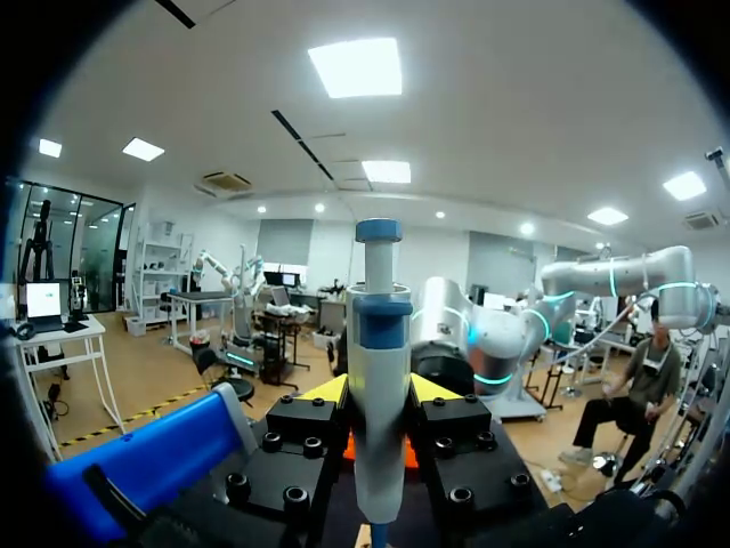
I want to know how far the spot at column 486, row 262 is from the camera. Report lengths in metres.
roughly 5.170 m
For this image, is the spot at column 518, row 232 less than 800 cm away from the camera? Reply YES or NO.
YES
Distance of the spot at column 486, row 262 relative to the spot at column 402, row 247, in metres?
roughly 1.993 m
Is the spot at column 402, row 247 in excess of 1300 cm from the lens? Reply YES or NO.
NO
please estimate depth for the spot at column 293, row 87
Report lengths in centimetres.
roughly 135.8 cm
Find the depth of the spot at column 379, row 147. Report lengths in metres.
roughly 2.395 m
